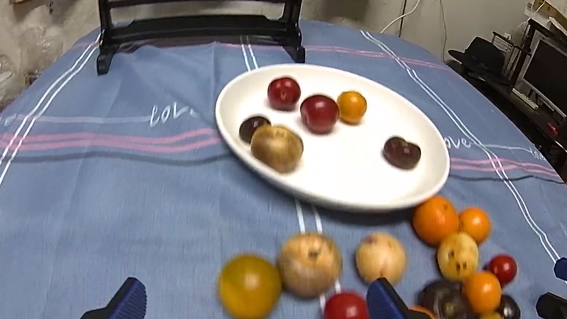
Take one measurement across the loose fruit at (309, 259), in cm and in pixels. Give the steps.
Physical span ≈ 4.2 cm
Opposite edges: (302, 233), (319, 296)
Span in the image = √((319 − 302)² + (296 − 233)²) = 65 px
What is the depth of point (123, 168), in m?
0.259
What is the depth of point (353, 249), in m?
0.224
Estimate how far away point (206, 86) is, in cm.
37.6
